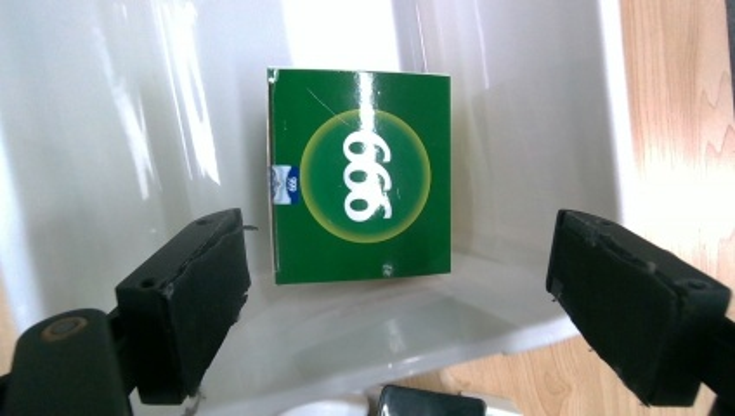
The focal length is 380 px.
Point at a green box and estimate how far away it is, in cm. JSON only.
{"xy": [357, 123], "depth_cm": 14.9}
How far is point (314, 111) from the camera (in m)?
0.145
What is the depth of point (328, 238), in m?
0.150
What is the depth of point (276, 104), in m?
0.142
